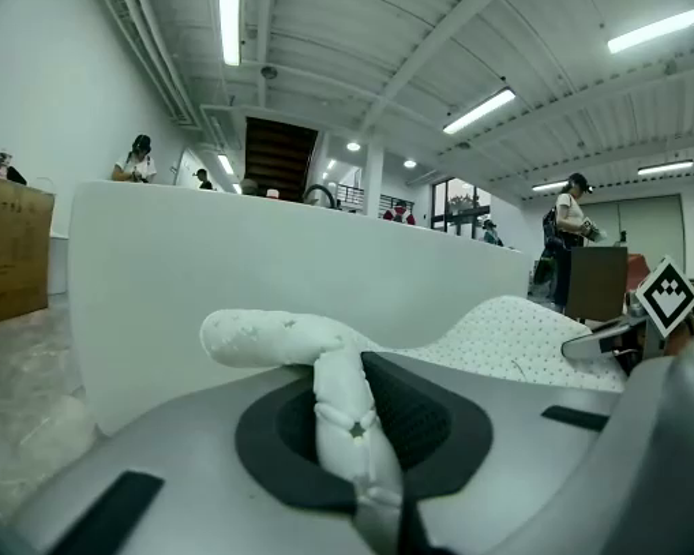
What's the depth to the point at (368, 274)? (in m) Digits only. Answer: 0.409
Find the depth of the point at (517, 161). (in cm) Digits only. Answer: 305.8
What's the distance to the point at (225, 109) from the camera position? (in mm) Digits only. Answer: 2249
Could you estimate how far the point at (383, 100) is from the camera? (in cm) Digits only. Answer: 213.8
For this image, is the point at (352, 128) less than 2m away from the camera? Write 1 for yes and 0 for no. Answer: 0
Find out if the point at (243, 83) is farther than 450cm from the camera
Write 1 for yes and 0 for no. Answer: 0
